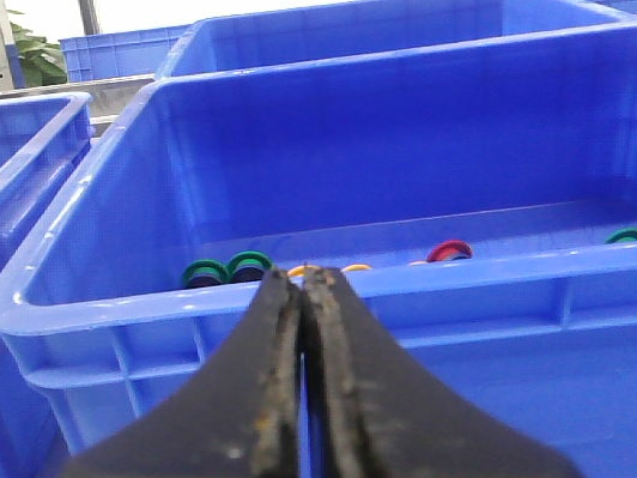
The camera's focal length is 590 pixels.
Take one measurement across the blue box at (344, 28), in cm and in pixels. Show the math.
Real span ≈ 43.4 cm
Edges: (170, 50), (581, 0)
Apparent span = √((581 − 170)² + (50 − 0)²) = 414 px
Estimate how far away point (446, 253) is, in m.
0.451
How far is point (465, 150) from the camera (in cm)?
52.3
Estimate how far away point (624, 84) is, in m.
0.497
